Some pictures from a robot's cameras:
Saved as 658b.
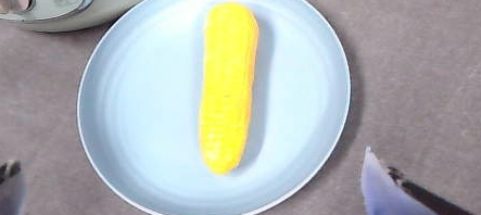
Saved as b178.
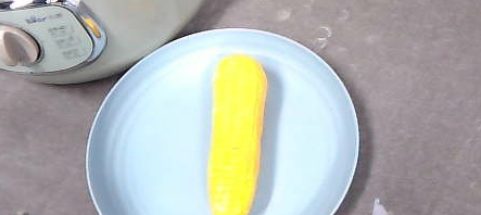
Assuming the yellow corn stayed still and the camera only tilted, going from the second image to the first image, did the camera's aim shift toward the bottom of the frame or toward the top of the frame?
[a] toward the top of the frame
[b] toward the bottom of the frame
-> b
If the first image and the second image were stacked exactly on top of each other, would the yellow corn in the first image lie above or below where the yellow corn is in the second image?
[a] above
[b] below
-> a
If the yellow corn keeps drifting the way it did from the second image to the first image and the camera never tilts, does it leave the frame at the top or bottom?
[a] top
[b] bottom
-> a
